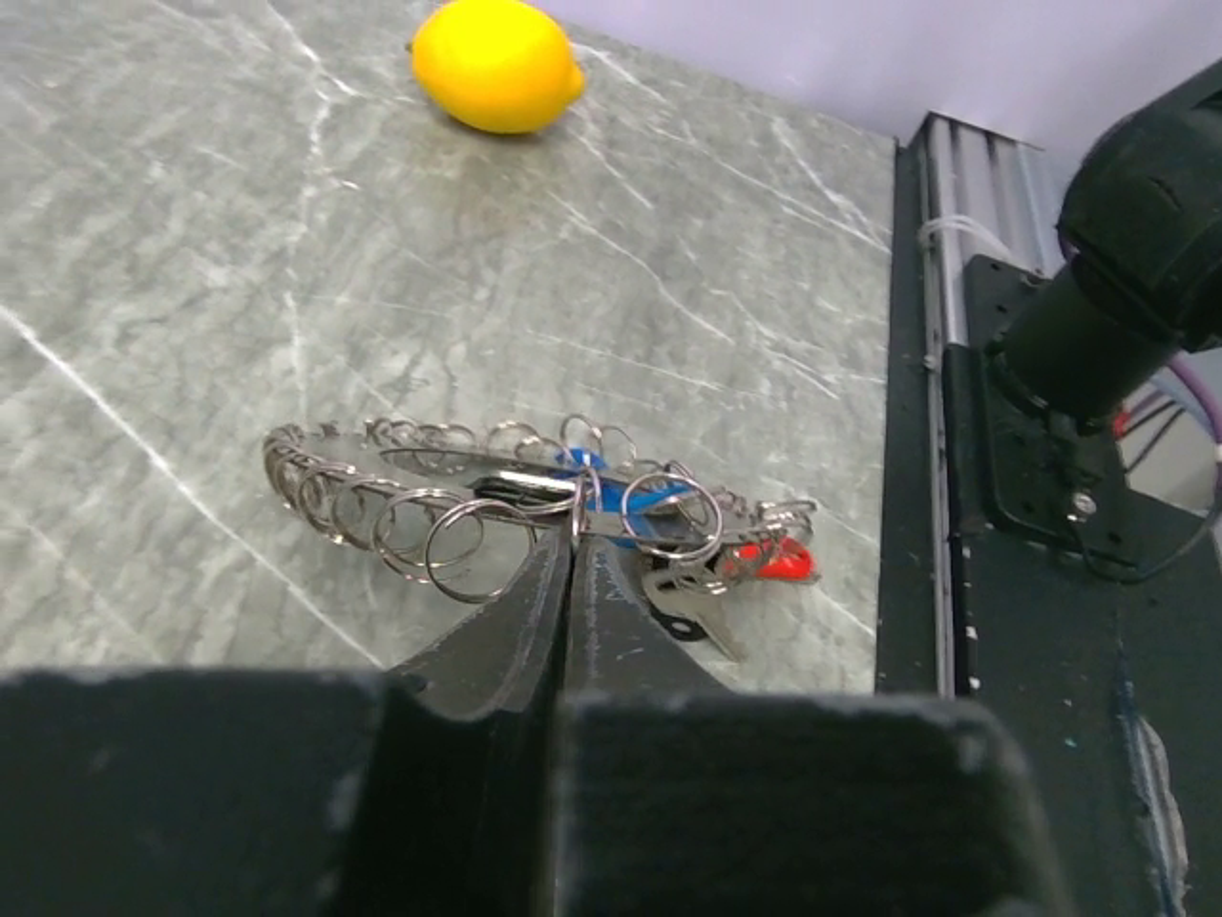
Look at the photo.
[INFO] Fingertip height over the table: 9.9 centimeters
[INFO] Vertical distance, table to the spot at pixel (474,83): 3.4 centimeters
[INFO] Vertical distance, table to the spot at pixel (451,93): 2.6 centimeters
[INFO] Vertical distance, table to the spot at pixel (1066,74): 5.6 centimeters
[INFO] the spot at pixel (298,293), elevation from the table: 0.0 centimeters
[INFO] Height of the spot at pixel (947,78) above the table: 2.9 centimeters
